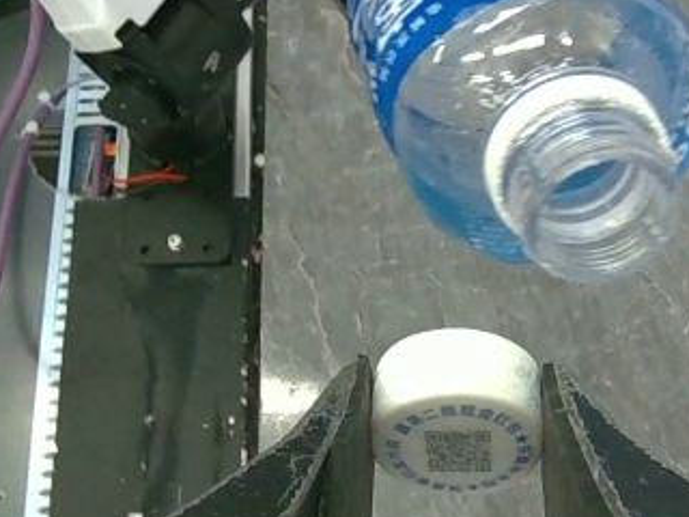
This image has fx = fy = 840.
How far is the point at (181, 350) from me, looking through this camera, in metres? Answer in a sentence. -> Looking through the camera, the point at (181, 350) is about 0.563 m away.
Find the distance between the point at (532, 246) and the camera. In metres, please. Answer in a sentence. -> The estimated depth of the point at (532, 246) from the camera is 0.132 m.
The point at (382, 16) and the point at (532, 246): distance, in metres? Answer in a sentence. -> A string stretched from the point at (382, 16) to the point at (532, 246) would measure 0.055 m.
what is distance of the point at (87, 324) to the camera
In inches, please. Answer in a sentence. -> From the lens, the point at (87, 324) is about 22.4 in away.
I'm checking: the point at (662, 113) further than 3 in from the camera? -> Yep
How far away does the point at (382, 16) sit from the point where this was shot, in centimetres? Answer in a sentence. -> The estimated depth of the point at (382, 16) from the camera is 15.8 cm.
